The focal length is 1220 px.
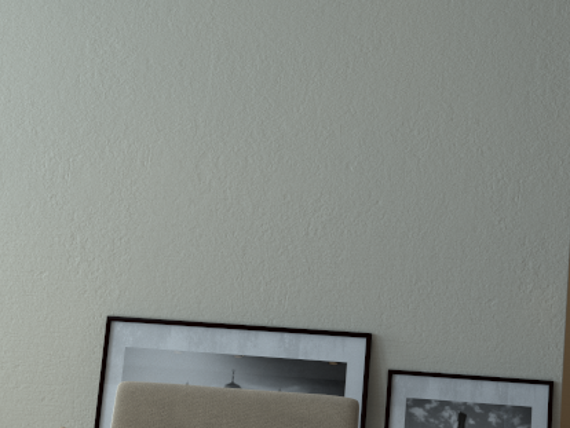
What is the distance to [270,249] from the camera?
5380 mm

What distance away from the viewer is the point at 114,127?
18.1 feet

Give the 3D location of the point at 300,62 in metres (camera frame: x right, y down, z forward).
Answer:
(0.07, -0.67, 5.44)

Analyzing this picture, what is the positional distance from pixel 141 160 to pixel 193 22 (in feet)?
2.16

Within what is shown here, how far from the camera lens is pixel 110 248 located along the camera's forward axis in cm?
547

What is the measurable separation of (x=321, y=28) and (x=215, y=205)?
912 millimetres

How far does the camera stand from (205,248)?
5.42 m

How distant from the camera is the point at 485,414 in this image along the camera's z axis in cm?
516

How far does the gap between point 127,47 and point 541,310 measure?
2.17m

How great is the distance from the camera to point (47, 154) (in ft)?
18.2

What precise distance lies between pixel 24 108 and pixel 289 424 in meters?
2.42

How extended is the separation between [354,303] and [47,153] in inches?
61.0

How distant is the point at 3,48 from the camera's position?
5613 millimetres

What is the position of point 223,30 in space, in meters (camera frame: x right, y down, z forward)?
(-0.27, -0.82, 5.50)

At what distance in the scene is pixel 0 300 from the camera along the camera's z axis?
551cm

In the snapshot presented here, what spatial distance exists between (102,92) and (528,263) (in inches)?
80.1

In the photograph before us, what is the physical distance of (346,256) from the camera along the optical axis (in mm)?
5338

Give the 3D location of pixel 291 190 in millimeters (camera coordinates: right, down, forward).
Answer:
(26, -102, 5394)
